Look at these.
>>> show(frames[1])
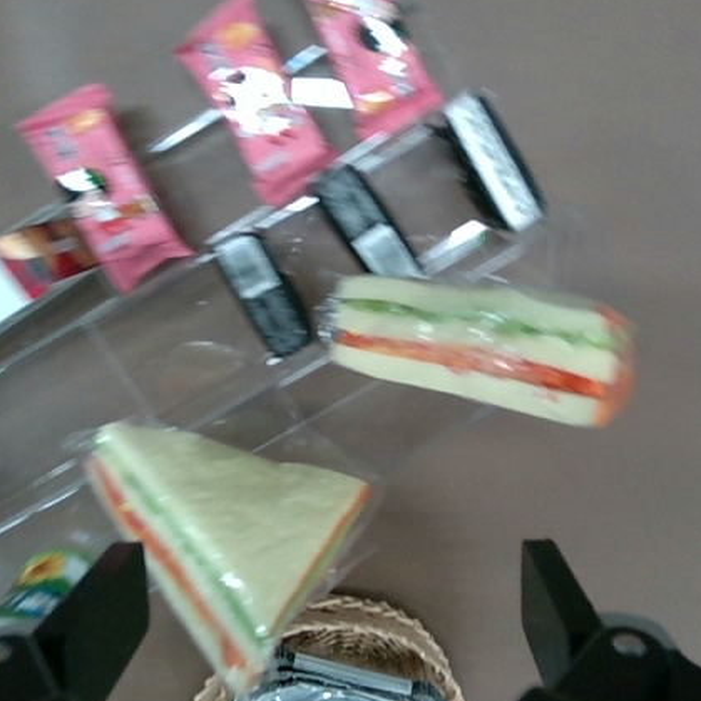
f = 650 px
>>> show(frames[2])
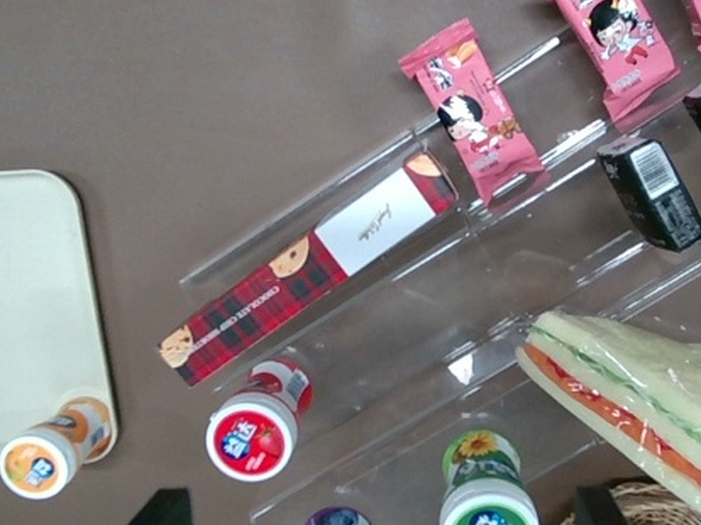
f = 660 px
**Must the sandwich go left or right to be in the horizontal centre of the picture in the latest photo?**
left

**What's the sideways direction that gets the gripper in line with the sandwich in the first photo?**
left

